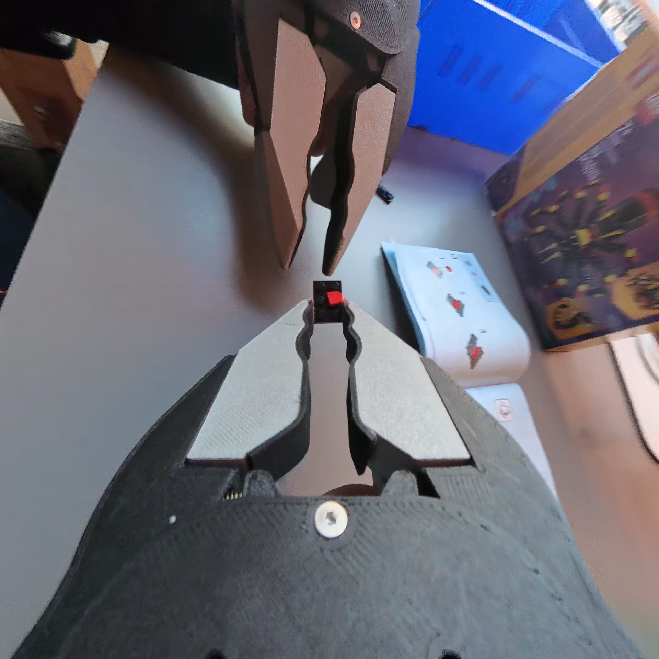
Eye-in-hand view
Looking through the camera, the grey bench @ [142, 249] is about 168 mm away.
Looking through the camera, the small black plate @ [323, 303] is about 150 mm away.
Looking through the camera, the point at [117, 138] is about 187 mm away.
